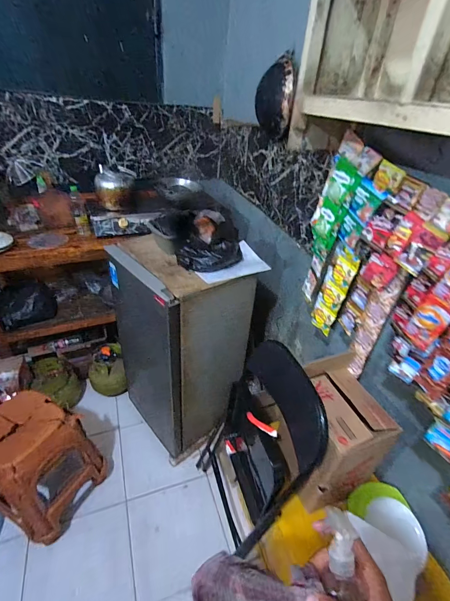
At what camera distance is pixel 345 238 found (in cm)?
94.3

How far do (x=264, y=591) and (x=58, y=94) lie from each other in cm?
201.5

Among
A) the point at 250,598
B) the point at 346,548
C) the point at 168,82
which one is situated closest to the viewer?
the point at 346,548

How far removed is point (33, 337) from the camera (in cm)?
163.1

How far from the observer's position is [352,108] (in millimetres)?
687

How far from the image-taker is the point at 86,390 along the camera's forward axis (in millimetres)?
1850

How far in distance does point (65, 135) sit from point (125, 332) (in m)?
1.097

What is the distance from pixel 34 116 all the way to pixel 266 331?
5.387 feet

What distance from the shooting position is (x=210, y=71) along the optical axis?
1.841m

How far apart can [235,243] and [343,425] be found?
0.724 metres

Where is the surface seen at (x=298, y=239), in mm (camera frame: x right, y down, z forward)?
(347, -283, 1436)

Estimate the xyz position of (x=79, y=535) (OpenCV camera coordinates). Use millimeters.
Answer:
(-625, 1013, 1263)

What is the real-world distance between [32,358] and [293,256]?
1560mm

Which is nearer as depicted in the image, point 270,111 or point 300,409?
point 300,409

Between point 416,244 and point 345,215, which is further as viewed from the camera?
point 345,215

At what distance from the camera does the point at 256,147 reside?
170.4 cm

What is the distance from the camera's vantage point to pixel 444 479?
885mm

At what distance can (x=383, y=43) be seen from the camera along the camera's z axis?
84.9 cm

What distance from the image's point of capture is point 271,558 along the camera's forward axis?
3.571 ft

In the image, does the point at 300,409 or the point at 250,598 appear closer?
the point at 250,598

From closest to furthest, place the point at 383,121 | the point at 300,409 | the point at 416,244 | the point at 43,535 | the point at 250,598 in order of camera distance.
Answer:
the point at 250,598
the point at 383,121
the point at 416,244
the point at 300,409
the point at 43,535

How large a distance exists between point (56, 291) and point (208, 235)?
117.0 centimetres

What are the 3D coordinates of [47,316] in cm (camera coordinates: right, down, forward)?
(-98.0, 9.0, 166.7)
